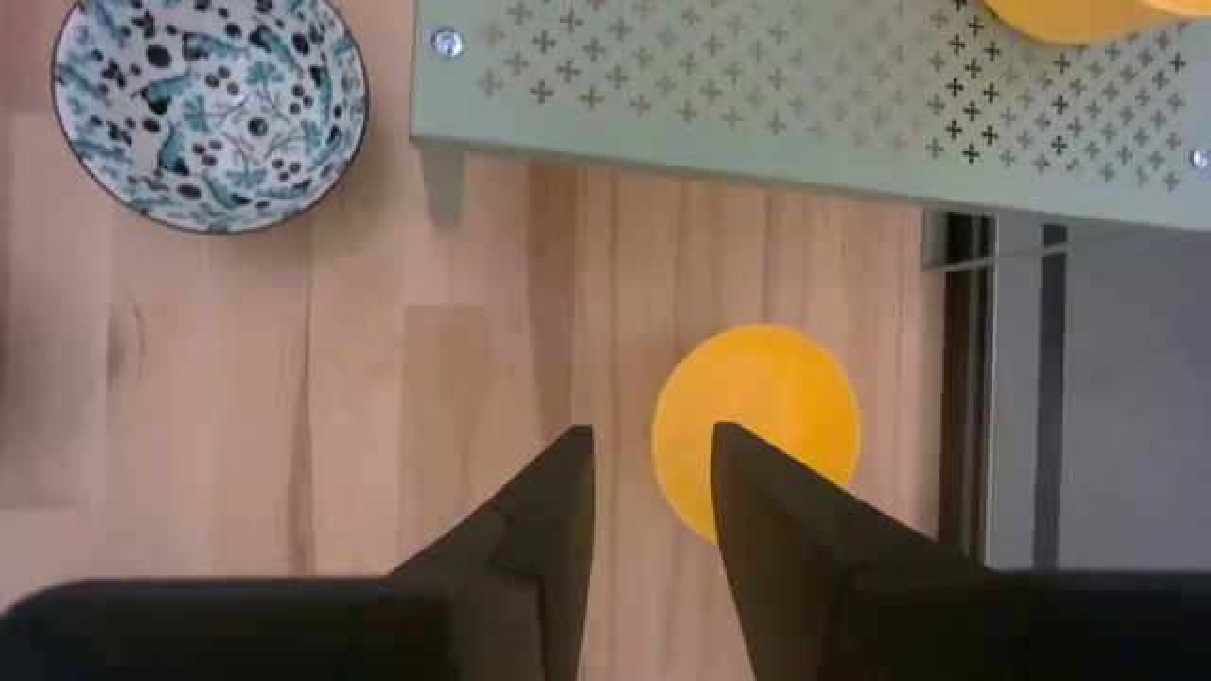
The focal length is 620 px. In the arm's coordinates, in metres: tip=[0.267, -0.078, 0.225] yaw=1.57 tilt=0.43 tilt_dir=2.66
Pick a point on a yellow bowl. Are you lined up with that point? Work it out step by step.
Yellow bowl: at (759, 379)
Where the gripper would land: (531, 384)
Offset right in the image ~ 0.136 m
Offset up in the image ~ 0.001 m
Image right, in the arm's axes = (cos(yaw), sin(yaw)) = (cos(1.57), sin(1.57)) = (0.001, 1.000)
Image up, in the arm's axes = (-sin(yaw), cos(yaw)) = (-1.000, 0.001)
Move = offset right * image right + offset up * image up = 0.136 * (0.001, 1.000) + 0.001 * (-1.000, 0.001) = (-0.001, 0.136) m
New position = tip + move = (0.267, -0.078) + (-0.001, 0.136) = (0.266, 0.058) m
Length of the move = sqrt((-0.001)**2 + 0.136**2) = 0.136 m
Lined up (within 0.02 m)? 0.136 >= 0.02, so no
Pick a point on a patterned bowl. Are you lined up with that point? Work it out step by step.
Patterned bowl: at (212, 101)
Where the gripper would land: (531, 384)
Offset right in the image ~ -0.157 m
Offset up in the image ~ 0.140 m
Image right, in the arm's axes = (cos(yaw), sin(yaw)) = (cos(1.57), sin(1.57)) = (0.001, 1.000)
Image up, in the arm's axes = (-sin(yaw), cos(yaw)) = (-1.000, 0.001)
Move = offset right * image right + offset up * image up = -0.157 * (0.001, 1.000) + 0.140 * (-1.000, 0.001) = (-0.140, -0.157) m
New position = tip + move = (0.267, -0.078) + (-0.140, -0.157) = (0.127, -0.235) m
Length of the move = sqrt((-0.140)**2 + (-0.157)**2) = 0.210 m
Lined up (within 0.02 m)? 0.210 >= 0.02, so no
